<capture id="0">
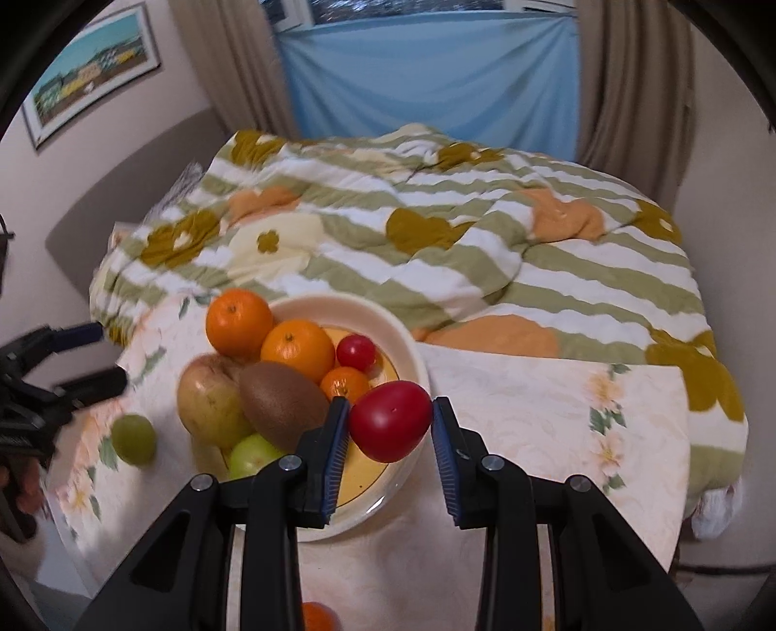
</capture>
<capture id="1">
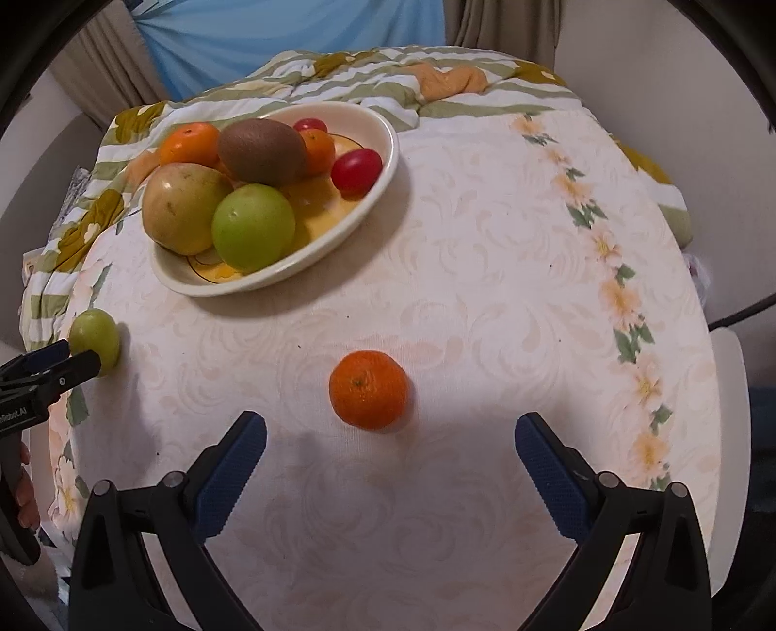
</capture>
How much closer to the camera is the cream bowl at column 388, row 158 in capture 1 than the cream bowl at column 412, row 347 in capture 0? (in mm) 47
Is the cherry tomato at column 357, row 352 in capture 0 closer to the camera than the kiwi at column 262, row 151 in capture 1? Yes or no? no
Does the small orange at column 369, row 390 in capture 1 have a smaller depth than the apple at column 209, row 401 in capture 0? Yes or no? yes
